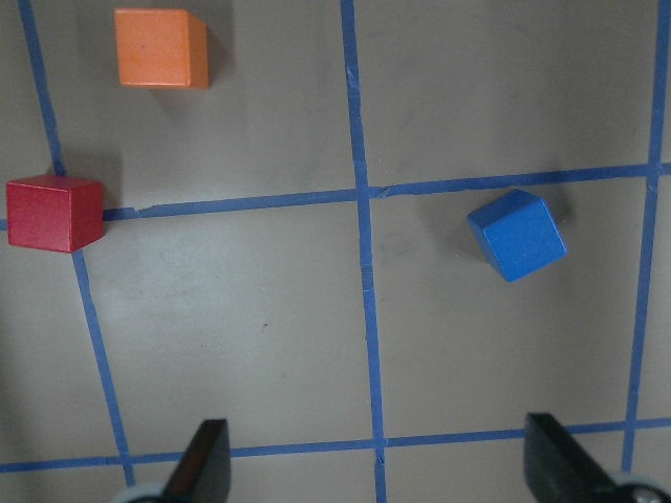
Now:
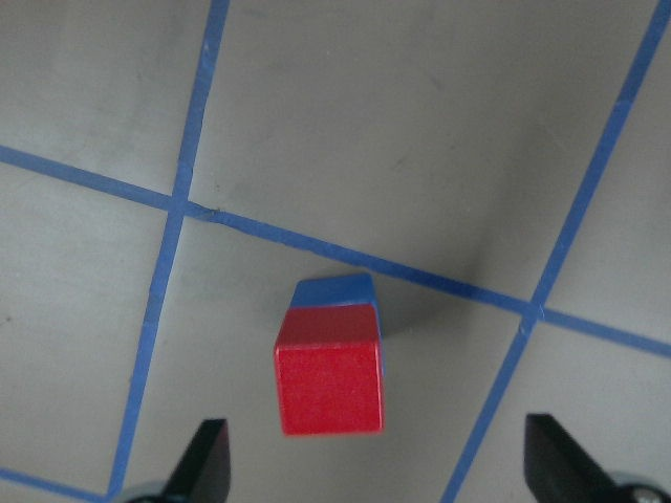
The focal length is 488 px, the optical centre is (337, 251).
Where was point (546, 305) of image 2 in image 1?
[662, 161]
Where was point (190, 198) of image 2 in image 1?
[369, 184]
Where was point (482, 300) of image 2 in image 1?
[611, 176]
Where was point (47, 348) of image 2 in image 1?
[299, 336]
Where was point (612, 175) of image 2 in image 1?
out of view
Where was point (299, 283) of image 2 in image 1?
[468, 216]
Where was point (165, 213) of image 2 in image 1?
[354, 202]
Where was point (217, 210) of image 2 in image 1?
[391, 185]
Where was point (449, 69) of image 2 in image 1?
[527, 16]
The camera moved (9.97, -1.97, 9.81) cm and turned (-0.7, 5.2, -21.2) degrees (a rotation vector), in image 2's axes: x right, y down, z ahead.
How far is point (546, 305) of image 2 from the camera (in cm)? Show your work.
Match in image 1: (662, 161)
Lens distortion: small
With the camera's turn undone = (662, 161) rotated by (0.7, -5.2, 21.2) degrees = (613, 269)
Parallax in x = 613 − 546 = 67 px
Pixels from centre = 613 − 337 = 276 px
Depth = (focal length × move right − pixels from centre × move ahead) ÷ parallax = (488 × 9.97 − 276 × 9.81) ÷ 67 = (4865.36 − 2707.56) ÷ 67 = 2157.8 ÷ 67 = 32.2 cm
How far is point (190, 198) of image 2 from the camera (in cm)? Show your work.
Match in image 1: (369, 184)
Lens distortion: small
With the camera's turn undone = (369, 184) rotated by (0.7, -5.2, 21.2) degrees = (349, 186)
Parallax in x = 349 − 190 = 159 px
Pixels from centre = 349 − 337 = 12 px
Depth = (focal length × move right − pixels from centre × move ahead) ÷ parallax = (488 × 9.97 − 12 × 9.81) ÷ 159 = (4865.36 − 117.72) ÷ 159 = 4747.64 ÷ 159 = 29.9 cm
